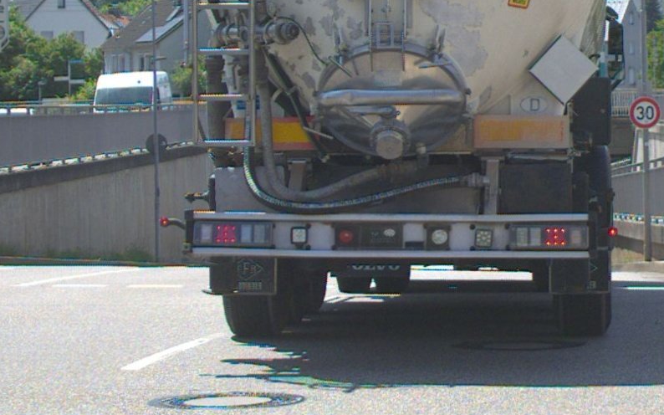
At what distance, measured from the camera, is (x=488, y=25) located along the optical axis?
52.4 ft

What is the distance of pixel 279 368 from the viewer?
54.6 feet

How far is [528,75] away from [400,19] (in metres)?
0.91

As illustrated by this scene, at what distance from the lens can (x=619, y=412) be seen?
553 inches

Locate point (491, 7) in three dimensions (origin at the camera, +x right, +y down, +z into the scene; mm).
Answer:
(890, -1112, 15987)

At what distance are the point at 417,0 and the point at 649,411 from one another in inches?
118

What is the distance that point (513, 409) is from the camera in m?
14.3

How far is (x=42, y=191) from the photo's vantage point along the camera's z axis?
5694cm

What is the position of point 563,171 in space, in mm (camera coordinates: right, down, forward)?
(1312, -207, 16235)

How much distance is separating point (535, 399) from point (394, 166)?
13.6ft

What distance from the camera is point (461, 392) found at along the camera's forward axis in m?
15.1

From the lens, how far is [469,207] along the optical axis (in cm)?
1664

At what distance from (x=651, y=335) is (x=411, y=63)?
374 centimetres

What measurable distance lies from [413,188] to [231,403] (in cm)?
225

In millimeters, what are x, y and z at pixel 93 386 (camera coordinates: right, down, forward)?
(-1298, 964, 15645)

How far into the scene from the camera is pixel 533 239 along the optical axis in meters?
15.8

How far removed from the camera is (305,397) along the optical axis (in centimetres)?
1504

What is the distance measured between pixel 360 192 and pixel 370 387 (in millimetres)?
1249
